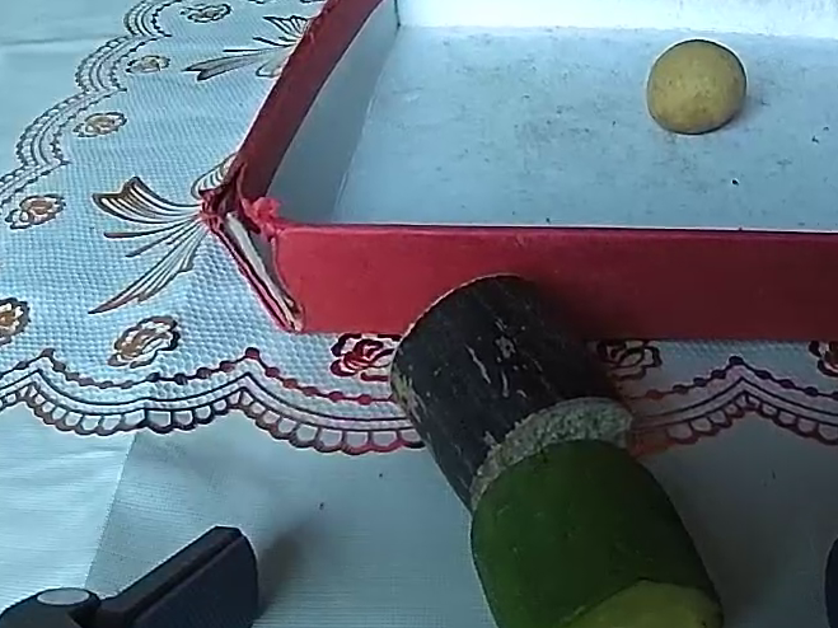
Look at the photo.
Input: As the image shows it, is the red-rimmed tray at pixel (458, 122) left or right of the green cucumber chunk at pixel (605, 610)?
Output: Left.
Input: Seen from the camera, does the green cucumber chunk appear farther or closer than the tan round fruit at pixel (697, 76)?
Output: Closer.
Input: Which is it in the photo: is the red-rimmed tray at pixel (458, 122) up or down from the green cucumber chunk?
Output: Up.
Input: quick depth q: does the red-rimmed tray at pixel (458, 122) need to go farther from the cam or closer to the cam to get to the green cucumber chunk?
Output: Closer.
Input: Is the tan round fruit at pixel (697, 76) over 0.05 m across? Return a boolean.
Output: False
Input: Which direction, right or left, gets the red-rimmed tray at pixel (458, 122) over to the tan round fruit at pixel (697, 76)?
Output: Right.
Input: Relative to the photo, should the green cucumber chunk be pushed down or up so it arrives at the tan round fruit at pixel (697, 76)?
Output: Up.
